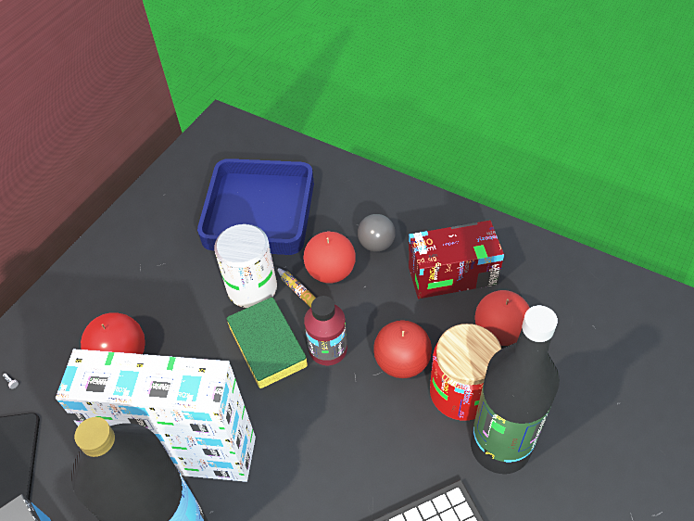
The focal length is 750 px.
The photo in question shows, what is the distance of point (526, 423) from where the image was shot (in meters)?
0.801

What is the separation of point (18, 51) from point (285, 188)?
0.444 metres

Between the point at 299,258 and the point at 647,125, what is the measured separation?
1.506 meters

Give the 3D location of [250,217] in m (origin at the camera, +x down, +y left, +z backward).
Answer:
(-0.068, 0.153, -1.178)

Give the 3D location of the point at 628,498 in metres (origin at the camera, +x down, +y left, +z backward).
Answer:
(0.285, -0.338, -0.899)

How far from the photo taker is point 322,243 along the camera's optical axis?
1058 millimetres

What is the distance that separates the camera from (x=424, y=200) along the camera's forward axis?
118.8cm

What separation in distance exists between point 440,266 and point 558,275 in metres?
0.195

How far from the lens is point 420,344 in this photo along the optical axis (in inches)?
37.83

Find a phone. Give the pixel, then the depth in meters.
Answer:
(3, 463), 0.946 meters

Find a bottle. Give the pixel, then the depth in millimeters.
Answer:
(516, 396), 767 millimeters

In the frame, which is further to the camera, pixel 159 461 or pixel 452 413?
pixel 452 413

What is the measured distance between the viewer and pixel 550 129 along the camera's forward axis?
2.226 metres

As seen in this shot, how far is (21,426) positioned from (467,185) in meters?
1.433

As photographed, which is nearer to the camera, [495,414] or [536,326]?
[536,326]

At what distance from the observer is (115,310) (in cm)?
108.8

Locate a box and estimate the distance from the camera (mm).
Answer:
(454, 259), 1025 mm

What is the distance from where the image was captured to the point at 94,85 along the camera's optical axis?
4.099ft

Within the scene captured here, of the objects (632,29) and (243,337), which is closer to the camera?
(243,337)

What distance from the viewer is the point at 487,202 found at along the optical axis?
6.787ft
